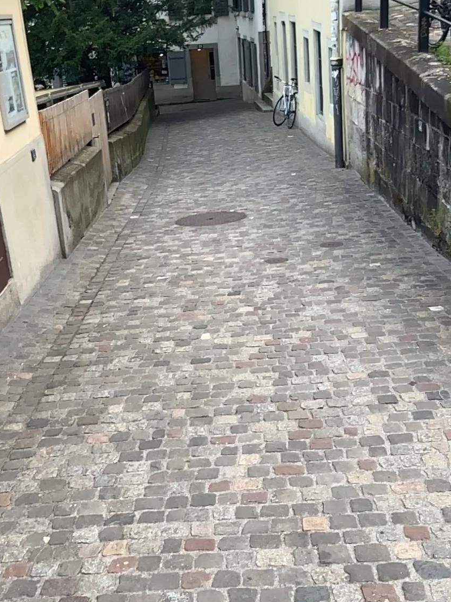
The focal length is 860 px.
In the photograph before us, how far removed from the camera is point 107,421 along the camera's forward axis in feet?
12.6

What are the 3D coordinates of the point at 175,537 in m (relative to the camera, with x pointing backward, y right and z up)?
(-2.82, -0.16, -0.78)

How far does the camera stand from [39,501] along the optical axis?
3.15 metres

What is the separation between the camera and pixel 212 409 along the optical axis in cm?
385

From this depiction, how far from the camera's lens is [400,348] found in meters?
4.35

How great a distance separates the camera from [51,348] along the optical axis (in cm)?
489

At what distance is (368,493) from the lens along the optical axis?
3.02m

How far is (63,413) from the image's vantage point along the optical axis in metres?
3.96

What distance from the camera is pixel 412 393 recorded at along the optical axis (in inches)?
151

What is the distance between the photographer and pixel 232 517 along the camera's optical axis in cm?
292
